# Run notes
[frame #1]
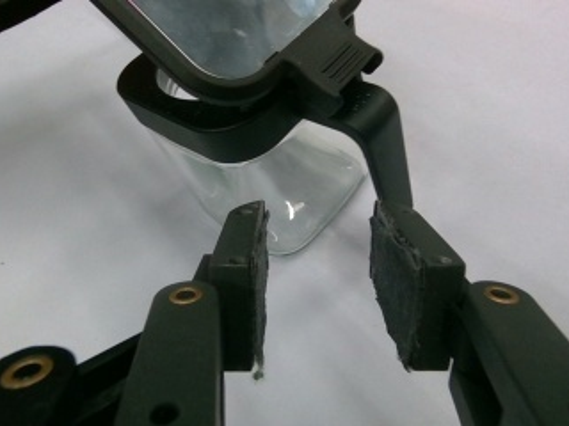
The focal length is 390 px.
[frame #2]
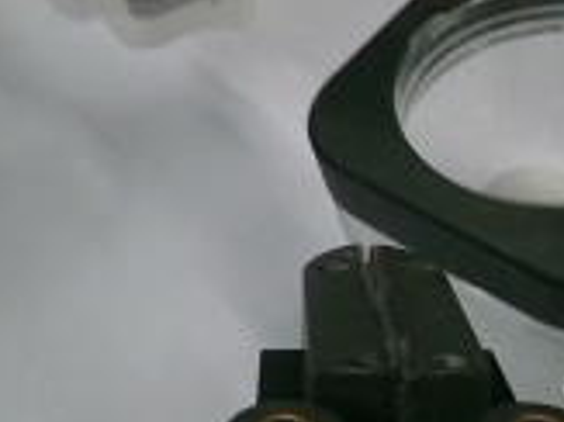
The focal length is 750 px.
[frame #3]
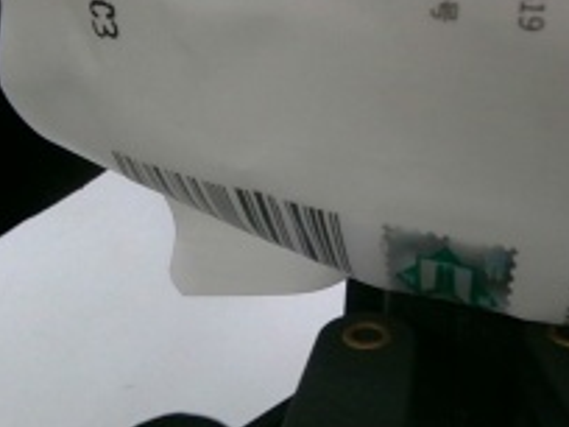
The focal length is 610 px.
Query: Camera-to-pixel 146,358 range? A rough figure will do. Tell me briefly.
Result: Around 26 cm.
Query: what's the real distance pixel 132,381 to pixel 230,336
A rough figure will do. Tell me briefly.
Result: 4 cm or so.
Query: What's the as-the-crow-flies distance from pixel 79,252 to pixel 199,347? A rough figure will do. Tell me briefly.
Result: Close to 13 cm.
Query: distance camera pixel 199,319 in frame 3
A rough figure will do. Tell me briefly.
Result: 27 cm, roughly.
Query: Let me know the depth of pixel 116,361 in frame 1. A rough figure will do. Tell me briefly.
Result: Approximately 6 cm.
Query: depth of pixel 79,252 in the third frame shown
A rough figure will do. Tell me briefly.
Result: 35 cm.
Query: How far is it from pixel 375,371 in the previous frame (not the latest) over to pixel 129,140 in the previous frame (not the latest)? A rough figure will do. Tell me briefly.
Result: Around 21 cm.
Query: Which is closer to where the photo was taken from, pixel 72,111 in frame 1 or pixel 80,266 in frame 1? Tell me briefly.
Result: It looks like pixel 80,266 in frame 1 is nearer.
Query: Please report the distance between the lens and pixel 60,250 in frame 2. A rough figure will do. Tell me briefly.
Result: Approximately 25 cm.
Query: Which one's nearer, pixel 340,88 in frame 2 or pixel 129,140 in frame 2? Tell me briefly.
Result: It looks like pixel 340,88 in frame 2 is nearer.
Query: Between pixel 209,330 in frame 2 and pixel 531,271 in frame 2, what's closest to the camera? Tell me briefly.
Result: Pixel 531,271 in frame 2 is in front.
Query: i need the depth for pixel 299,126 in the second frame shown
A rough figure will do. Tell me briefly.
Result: Looks like 26 cm.
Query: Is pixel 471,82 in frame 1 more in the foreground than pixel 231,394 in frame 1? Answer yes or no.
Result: No.
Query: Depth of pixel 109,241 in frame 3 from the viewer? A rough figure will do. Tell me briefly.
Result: 35 cm or so.
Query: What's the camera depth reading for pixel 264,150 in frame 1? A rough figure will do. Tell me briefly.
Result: Looks like 12 cm.
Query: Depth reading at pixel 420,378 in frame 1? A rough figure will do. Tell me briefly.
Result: It's roughly 13 cm from the lens.
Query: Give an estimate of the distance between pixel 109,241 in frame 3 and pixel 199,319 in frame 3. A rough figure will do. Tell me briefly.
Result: Straight line: 10 cm.
